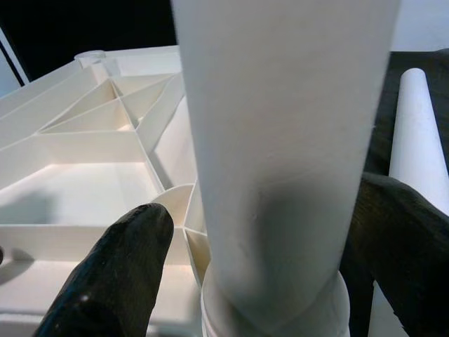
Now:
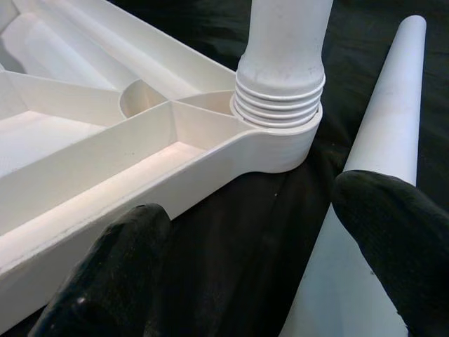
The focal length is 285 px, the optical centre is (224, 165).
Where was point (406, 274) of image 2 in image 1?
on the gripper
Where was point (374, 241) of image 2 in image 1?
on the gripper
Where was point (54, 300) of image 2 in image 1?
on the gripper
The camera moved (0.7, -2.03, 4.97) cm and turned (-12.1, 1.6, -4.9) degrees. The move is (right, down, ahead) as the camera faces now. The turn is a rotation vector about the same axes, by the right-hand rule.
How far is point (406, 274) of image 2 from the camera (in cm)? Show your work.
In image 1: it moves with the camera, so can't triangulate
Depth by eye ≈ 6.6 cm
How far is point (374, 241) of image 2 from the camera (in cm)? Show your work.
In image 1: it moves with the camera, so can't triangulate
Depth by eye ≈ 7.8 cm
